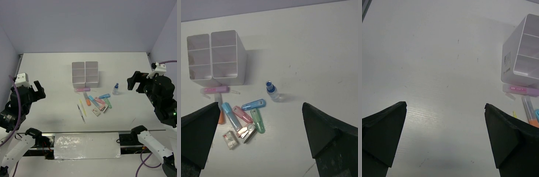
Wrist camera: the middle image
left/right shift for the bottle at (272,91) (m) = right: 0.022
L/R offset from the gripper to the green marker at (258,121) (m) = left: 0.021
forward TCP travel left to the bottle at (272,91) (m) = 0.176
jaw tip to the pink marker at (215,89) distance (m) = 0.442
fingertip plane to the green marker at (258,121) (m) = 0.141
